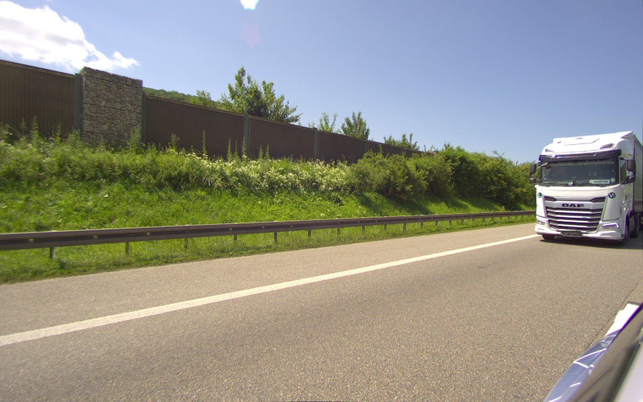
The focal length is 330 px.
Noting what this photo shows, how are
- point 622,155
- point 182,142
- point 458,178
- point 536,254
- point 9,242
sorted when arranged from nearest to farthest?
point 9,242, point 536,254, point 622,155, point 182,142, point 458,178

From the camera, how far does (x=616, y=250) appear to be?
32.6 ft

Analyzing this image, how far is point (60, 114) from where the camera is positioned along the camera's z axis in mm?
12213

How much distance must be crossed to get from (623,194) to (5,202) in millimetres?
18264

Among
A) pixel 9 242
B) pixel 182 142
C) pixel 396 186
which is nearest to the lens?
pixel 9 242

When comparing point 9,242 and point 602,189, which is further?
point 602,189

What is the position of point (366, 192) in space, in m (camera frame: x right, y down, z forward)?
(2.78, -0.25, 18.86)

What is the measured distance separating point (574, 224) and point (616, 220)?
1.07 metres

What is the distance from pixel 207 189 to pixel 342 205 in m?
6.57

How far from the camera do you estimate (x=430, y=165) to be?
23697 millimetres

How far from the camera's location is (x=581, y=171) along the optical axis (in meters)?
13.2

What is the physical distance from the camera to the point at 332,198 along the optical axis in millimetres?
16677

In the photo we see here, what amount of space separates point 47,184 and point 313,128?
1375 centimetres

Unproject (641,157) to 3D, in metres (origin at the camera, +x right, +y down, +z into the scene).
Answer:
(12.81, -1.50, 13.14)

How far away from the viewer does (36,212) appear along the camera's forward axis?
904 cm

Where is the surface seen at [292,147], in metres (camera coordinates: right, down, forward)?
(-1.45, -2.82, 19.61)

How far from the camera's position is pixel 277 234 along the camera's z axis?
402 inches

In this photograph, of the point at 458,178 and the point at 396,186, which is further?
the point at 458,178

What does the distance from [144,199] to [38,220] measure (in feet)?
9.65

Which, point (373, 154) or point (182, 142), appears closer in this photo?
point (182, 142)

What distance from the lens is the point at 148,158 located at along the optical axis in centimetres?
1213

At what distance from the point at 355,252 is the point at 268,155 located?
35.2ft

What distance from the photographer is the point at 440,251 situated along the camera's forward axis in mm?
9261
